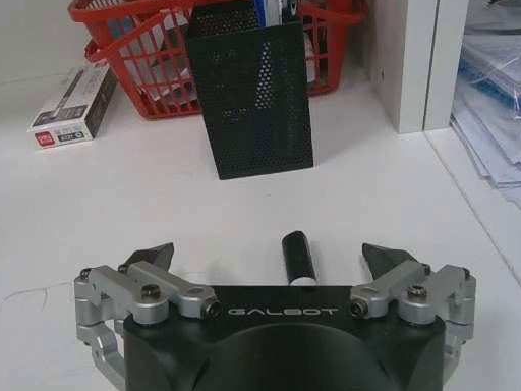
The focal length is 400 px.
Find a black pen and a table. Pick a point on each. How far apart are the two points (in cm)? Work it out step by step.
Black pen: pixel (295, 258), depth ≈ 21.7 cm
Table: pixel (51, 219), depth ≈ 29.8 cm
Gap in the image plane ≈ 17.4 cm
Depth gap = 29.8 - 21.7 = 8.1 cm
Distance = √(gap in the image plane² + depth gap²) = √(17.4² + 8.1²) = 19.2 cm
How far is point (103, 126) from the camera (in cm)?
39.7
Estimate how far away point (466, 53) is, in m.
0.30
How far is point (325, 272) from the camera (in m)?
0.22
